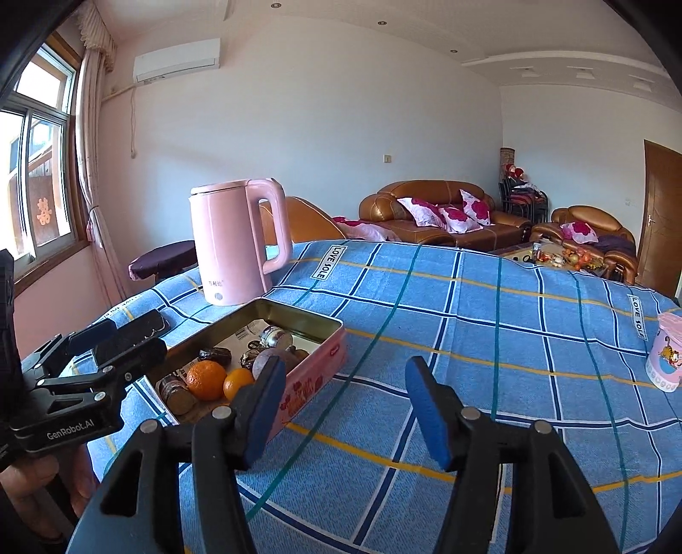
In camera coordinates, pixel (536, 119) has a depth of 2.58m.
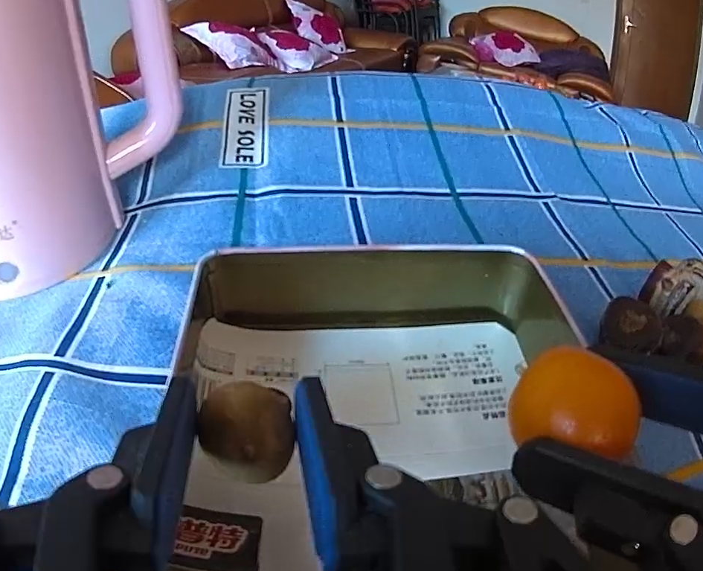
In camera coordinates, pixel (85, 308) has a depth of 0.21m.
